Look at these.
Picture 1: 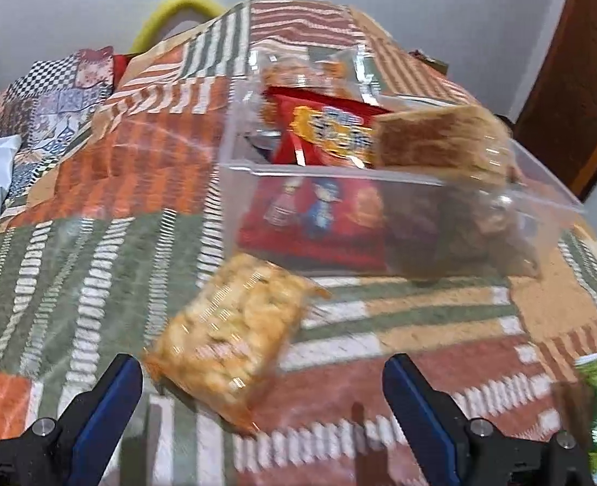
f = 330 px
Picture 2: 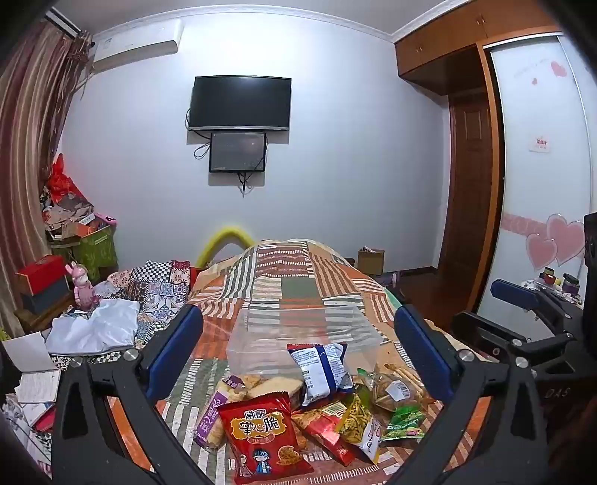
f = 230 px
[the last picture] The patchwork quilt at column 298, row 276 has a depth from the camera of 0.735m.
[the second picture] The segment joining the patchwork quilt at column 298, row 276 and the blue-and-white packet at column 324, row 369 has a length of 0.462m.
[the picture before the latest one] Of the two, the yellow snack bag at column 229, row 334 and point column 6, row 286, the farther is point column 6, row 286.
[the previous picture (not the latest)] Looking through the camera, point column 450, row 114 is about 0.148m away.
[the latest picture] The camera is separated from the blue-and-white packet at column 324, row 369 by 0.279m.
